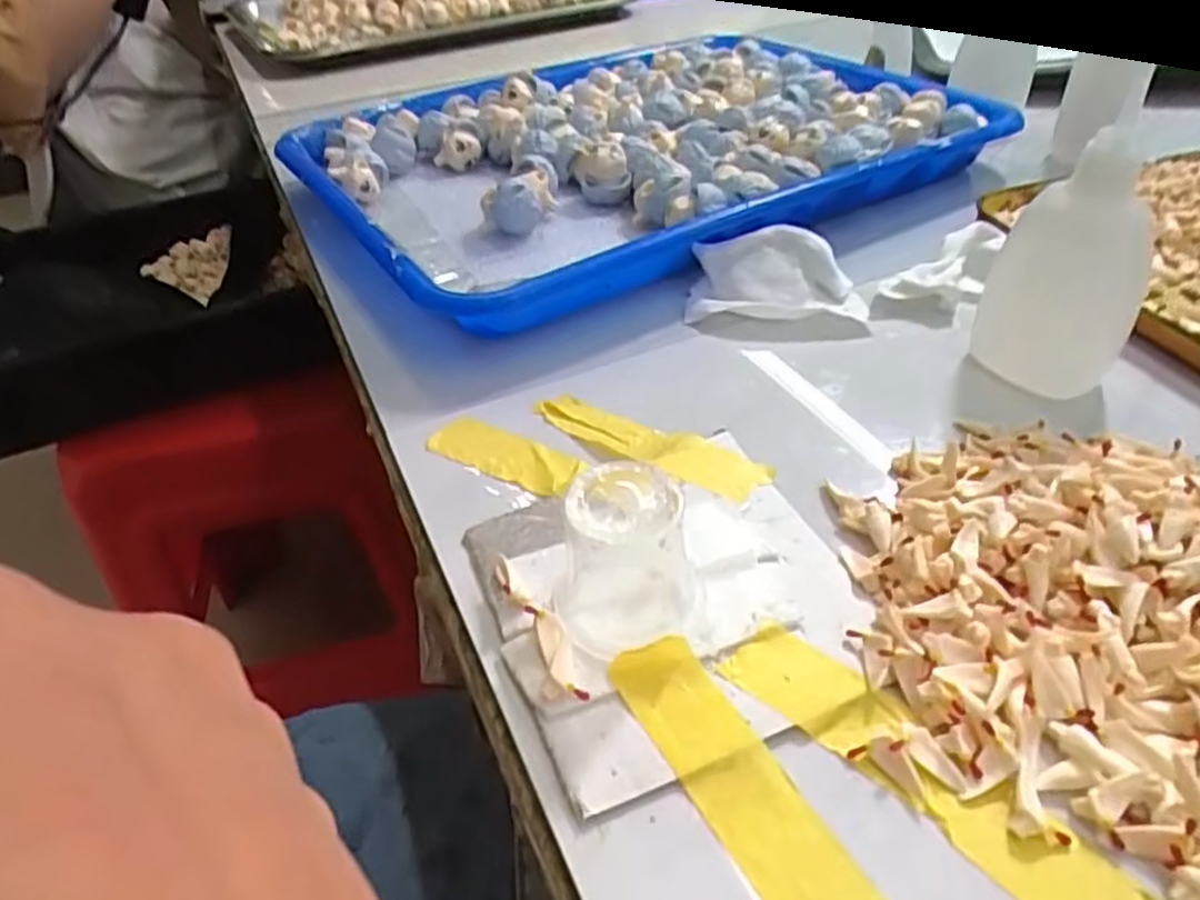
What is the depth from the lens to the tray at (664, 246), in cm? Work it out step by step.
Opposite edges: (333, 218), (1023, 124)
Actual span across the line of sight ~ 38.3 cm
Apparent span = sqrt((1023 - 333)**2 + (218 - 124)**2) = 696 px
Focal length ~ 770 px
Depth = focal length * actual span / apparent span = 770 * 38.3 / 696 = 42.4 cm
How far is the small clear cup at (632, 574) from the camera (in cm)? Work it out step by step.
Opposite edges: (606, 462), (606, 663)
Actual span across the line of sight ~ 4.8 cm
Apparent span = 663 - 462 = 201 px
Depth = focal length * actual span / apparent span = 770 * 4.8 / 201 = 18.4 cm
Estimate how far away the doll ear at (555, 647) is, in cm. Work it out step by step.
Opposite edges: (541, 607), (574, 698)
Actual span across the line of sight ~ 2.3 cm
Apparent span = sqrt((574 - 541)**2 + (698 - 607)**2) = 97 px
Depth = focal length * actual span / apparent span = 770 * 2.3 / 97 = 18.3 cm
